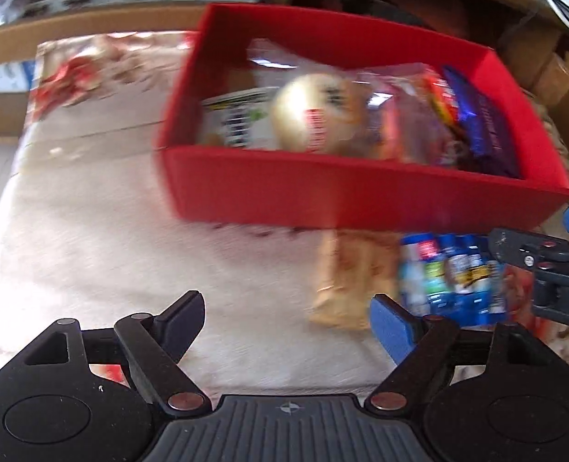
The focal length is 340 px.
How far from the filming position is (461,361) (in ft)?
0.277

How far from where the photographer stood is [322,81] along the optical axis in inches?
7.80

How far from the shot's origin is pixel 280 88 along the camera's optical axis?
204 mm

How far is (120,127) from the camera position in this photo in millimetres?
246

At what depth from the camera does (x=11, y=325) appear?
16.0cm

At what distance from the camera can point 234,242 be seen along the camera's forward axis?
211 millimetres

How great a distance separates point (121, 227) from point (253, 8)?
0.684 ft

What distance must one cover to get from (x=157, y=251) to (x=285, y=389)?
11.1 centimetres

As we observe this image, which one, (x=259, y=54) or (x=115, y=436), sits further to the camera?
(x=259, y=54)

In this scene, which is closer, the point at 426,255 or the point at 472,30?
the point at 426,255

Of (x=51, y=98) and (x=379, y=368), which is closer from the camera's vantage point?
(x=379, y=368)

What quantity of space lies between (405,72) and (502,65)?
0.101 meters

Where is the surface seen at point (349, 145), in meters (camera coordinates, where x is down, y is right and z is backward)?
(-0.051, 0.039, -0.197)

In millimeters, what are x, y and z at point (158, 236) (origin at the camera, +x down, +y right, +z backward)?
(3, -79, -206)

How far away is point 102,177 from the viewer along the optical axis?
0.724ft

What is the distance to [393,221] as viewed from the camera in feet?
0.710

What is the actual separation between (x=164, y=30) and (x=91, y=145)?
148 millimetres

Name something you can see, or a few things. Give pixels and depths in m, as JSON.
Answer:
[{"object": "tan snack pack", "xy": [350, 278], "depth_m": 0.198}, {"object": "round bun", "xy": [318, 117], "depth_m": 0.186}, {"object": "red box", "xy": [336, 191], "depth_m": 0.188}, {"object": "blue snack pack", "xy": [451, 278], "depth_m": 0.201}]
